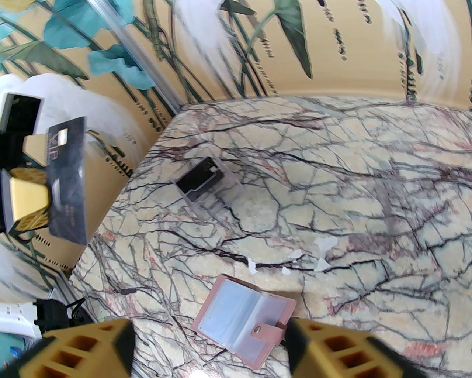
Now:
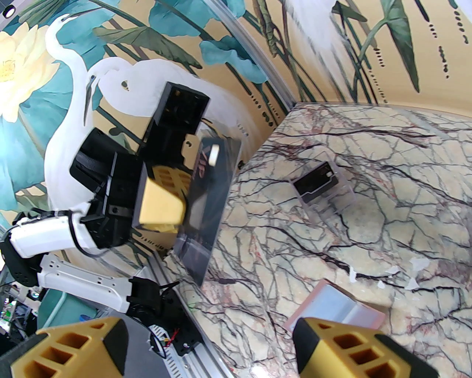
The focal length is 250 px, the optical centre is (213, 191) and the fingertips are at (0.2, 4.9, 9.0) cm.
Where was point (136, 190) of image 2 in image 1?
[2, 196]
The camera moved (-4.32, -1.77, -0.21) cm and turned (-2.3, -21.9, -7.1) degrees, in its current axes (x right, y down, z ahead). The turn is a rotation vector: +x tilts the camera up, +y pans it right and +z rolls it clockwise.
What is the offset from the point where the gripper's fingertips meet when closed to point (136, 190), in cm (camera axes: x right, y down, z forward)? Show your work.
In image 1: (2, 196)
Lens distortion: too large to triangulate
Estimated depth ≈ 23.1 cm
Right of the camera ≈ -7.3 cm
Down from the camera ≈ 0.0 cm
Offset = (right, down, depth) - fingertips = (-7.3, 0.0, 23.1) - (0.2, 4.9, 9.0) = (-7.5, -4.9, 14.1) cm
Between the fingers? no
